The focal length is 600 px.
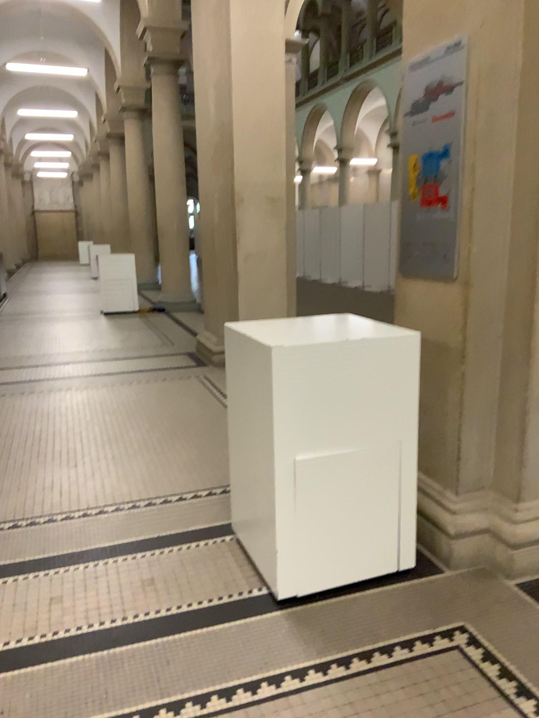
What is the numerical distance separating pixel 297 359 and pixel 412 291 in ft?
2.83

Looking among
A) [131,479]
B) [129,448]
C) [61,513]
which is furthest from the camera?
[129,448]

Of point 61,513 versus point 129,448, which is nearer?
point 61,513

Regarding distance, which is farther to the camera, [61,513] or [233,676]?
[61,513]

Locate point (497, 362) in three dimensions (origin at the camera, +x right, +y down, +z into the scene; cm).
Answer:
(92, 2, 243)

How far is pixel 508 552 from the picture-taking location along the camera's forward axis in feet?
7.89

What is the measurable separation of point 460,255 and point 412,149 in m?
0.56

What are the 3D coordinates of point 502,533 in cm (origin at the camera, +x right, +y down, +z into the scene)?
(94, 71, 242)

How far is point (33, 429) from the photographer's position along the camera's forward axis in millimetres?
4230

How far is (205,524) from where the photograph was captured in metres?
2.88

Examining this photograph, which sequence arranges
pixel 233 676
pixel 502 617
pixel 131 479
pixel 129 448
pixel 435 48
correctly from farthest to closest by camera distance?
pixel 129 448 > pixel 131 479 > pixel 435 48 > pixel 502 617 > pixel 233 676

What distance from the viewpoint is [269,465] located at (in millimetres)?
2207

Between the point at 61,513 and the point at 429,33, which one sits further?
the point at 61,513

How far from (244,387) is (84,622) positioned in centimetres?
103

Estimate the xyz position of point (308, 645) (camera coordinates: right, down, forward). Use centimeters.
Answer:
(13, 97, 202)

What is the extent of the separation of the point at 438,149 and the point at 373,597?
180cm

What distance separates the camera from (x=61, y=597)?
7.60ft

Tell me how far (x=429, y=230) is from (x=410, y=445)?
92cm

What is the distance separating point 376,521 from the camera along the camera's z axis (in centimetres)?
235

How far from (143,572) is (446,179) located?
202 centimetres

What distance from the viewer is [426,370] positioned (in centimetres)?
270

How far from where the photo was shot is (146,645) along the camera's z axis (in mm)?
2047

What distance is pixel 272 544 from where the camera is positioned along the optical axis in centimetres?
224
